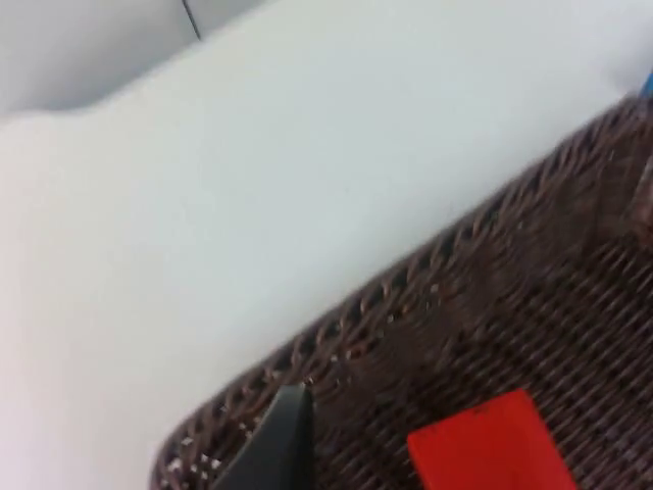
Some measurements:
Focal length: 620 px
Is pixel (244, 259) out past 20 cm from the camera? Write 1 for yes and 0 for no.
1
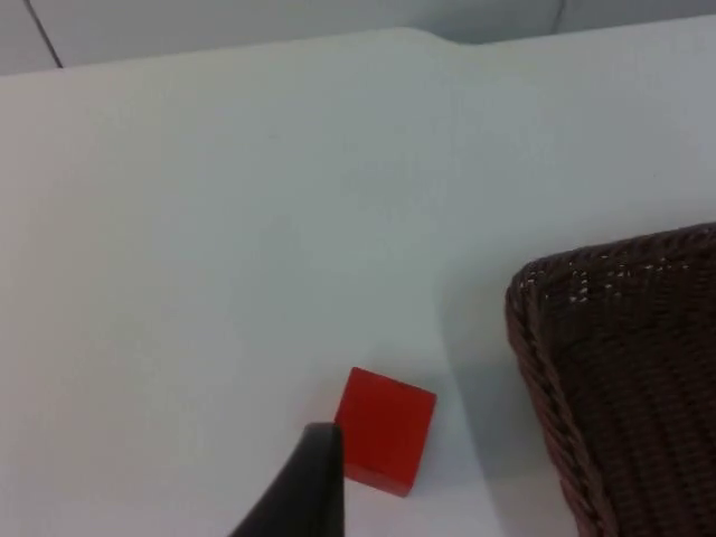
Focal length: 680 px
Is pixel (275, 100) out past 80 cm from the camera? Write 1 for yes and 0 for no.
0
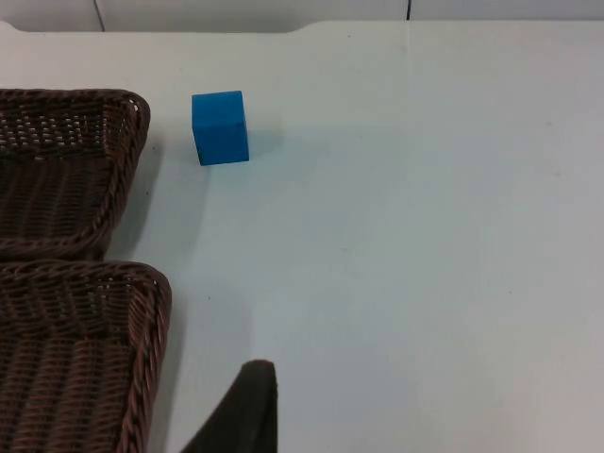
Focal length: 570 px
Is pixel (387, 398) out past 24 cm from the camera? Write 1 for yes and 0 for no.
1
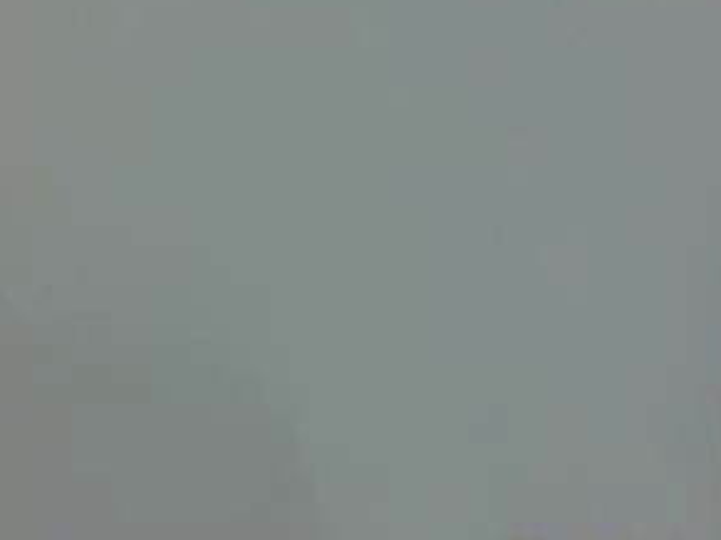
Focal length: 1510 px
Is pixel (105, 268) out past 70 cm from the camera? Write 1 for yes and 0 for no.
0
